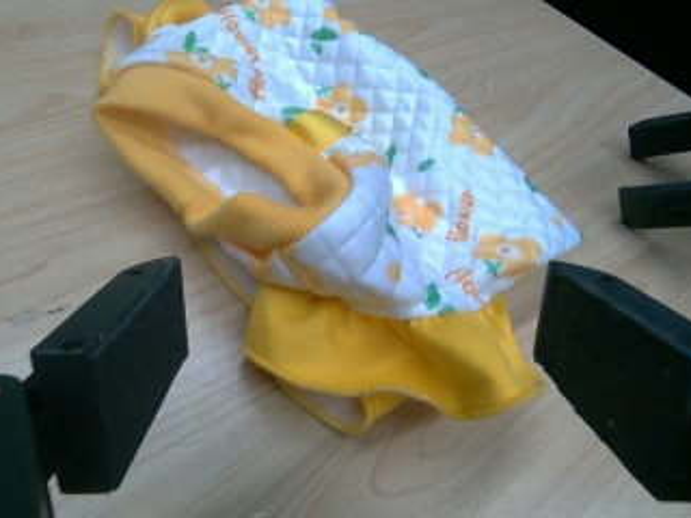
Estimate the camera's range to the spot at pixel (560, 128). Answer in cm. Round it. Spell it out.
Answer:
thirty-one centimetres
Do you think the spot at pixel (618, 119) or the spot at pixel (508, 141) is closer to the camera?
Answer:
the spot at pixel (508, 141)
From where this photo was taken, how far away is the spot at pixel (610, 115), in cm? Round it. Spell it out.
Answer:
thirty-four centimetres
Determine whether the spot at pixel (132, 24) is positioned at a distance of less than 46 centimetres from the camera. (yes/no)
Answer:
yes
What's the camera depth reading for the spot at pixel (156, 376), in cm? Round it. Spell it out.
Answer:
eight centimetres
